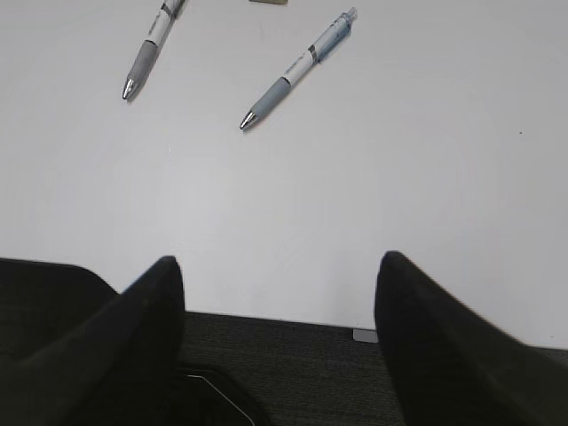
How big is the gap between the gripper tips and the grey pen at [340, 28]? I need it in inches. No need to be exact. about 12 inches
